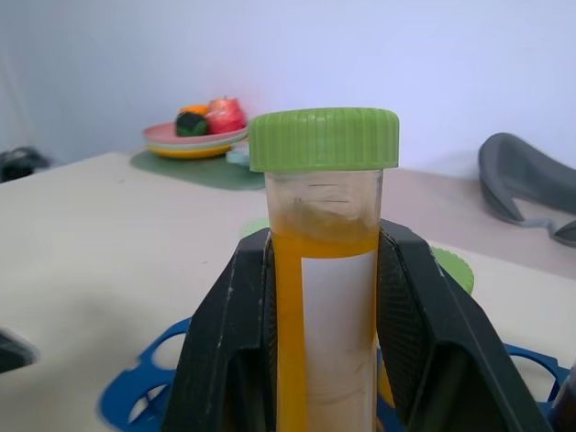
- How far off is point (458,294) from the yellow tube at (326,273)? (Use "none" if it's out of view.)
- Estimated: 0.026 meters.
